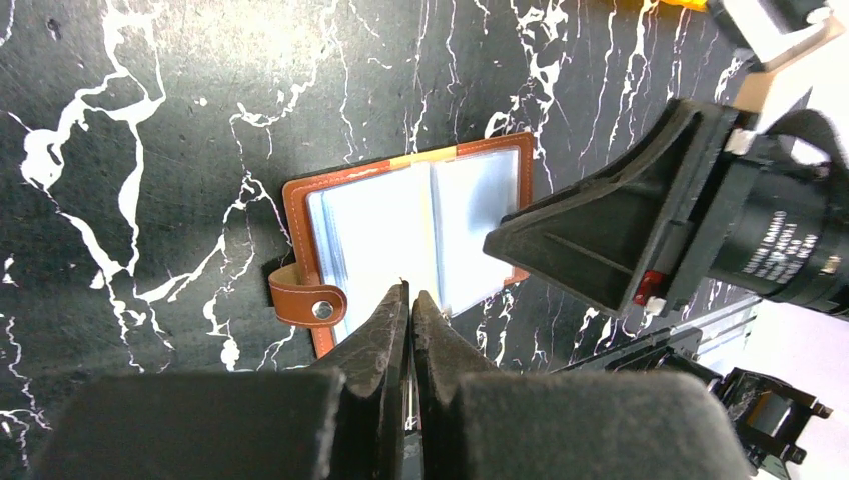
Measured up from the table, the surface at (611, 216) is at 8.8 cm.
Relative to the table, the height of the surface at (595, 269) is 8.5 cm.
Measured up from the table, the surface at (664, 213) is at 11.1 cm.
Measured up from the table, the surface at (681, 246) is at 11.5 cm.
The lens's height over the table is 20.0 cm.
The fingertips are 8.7 cm off the table.
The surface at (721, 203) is 12.7 cm above the table.
